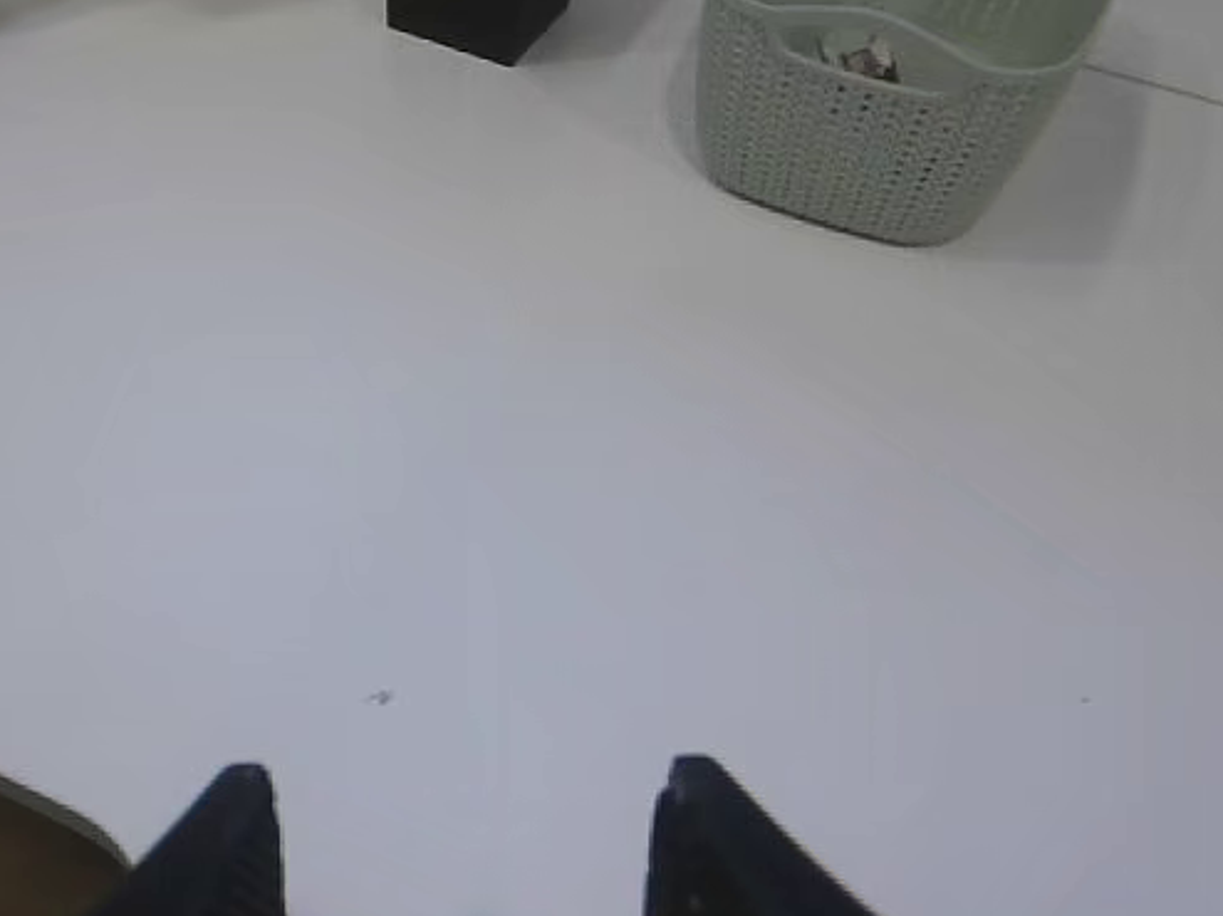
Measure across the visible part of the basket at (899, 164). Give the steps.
Real span ≈ 13.7 cm
Edge pixels: (699, 118), (1048, 118)
Apparent span = 1048 − 699 = 349 px
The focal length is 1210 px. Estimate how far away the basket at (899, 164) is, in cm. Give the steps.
Distance from the camera = focal length × real span ÷ apparent span = 1210 × 13.7 ÷ 349 = 47.5 cm
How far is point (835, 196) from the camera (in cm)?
51.6
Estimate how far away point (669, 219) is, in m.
0.531
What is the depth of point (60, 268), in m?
0.491
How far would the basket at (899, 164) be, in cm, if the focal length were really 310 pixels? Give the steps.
Distance from the camera = focal length × real span ÷ apparent span = 310 × 13.7 ÷ 349 = 12.2 cm
